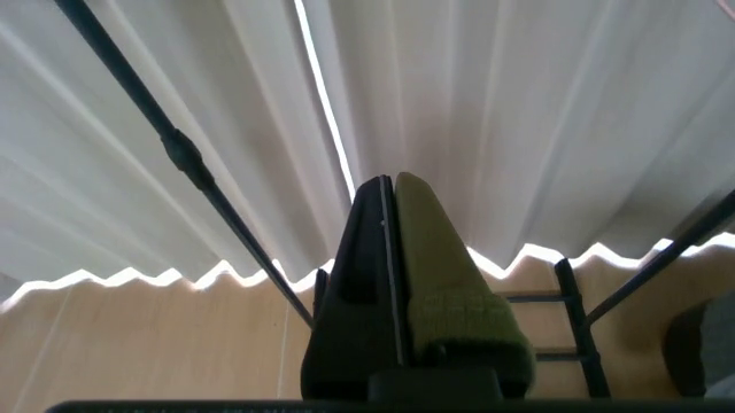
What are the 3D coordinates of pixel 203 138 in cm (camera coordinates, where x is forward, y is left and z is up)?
(64.9, 27.9, 11.7)

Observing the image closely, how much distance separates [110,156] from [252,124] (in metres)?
0.321

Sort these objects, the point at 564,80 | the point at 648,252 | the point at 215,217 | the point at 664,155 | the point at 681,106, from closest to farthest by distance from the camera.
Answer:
the point at 564,80 < the point at 681,106 < the point at 664,155 < the point at 215,217 < the point at 648,252

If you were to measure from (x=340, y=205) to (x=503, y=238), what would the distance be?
1.464ft

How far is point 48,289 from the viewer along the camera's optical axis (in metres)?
1.318

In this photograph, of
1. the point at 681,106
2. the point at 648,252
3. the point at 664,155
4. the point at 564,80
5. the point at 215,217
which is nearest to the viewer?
the point at 564,80

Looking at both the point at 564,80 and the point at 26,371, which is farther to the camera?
the point at 26,371

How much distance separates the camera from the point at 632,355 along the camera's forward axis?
0.972 metres

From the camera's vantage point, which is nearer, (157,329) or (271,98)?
(271,98)

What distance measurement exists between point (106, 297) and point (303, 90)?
116.9 cm

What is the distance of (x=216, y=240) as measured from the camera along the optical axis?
1039 millimetres

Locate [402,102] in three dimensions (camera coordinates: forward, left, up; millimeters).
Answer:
(646, -64, 178)

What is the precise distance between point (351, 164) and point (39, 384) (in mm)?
1220

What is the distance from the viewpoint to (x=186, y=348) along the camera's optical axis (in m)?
1.140

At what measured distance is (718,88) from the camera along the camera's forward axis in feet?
2.001

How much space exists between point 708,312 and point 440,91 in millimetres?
823

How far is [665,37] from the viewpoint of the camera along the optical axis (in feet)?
1.820

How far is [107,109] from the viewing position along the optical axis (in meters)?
0.606

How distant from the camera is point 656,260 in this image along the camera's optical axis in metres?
0.665

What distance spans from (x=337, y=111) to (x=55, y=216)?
81.2 cm

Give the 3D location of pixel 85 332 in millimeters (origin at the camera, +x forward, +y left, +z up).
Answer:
(1216, 913, -414)

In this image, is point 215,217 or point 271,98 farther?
point 215,217

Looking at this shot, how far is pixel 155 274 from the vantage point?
1235mm
